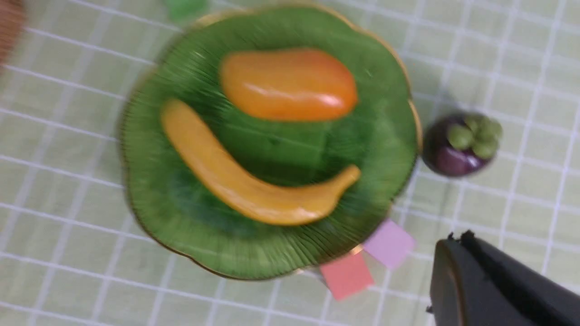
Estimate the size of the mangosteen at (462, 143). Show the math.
Actual span ~ 6.0 cm
Edge pixels: (461, 176), (464, 113)
Span in the image = sqrt((464 - 461)**2 + (176 - 113)**2) = 63 px
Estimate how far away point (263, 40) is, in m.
0.372
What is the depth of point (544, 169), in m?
0.408
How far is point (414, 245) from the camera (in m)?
0.388
